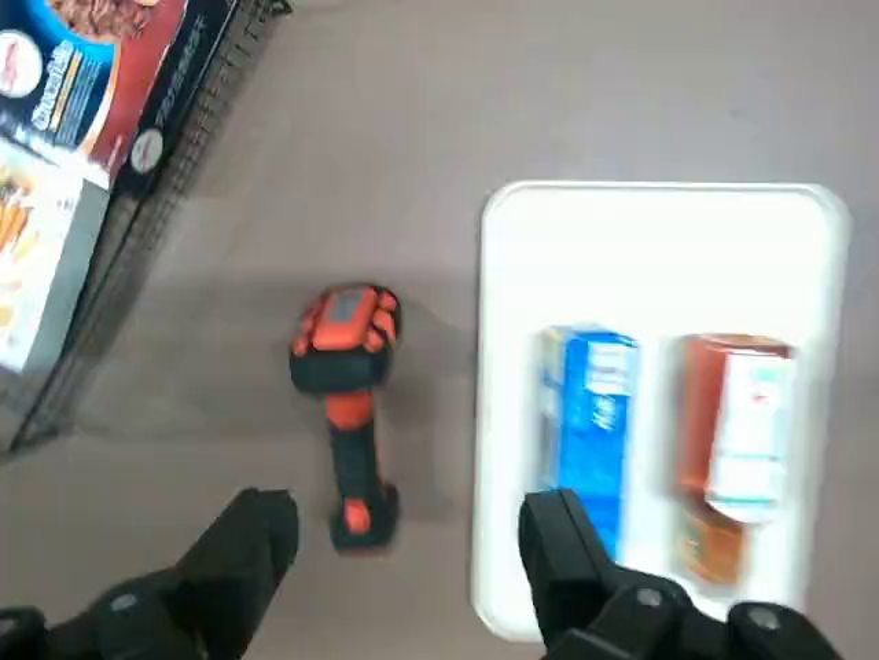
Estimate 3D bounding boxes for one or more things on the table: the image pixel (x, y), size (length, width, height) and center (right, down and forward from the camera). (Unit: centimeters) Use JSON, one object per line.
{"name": "red black cordless drill", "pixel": [344, 343], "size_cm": [18.6, 6.8, 9.7], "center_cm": [-5.9, 6.3, 39.2]}

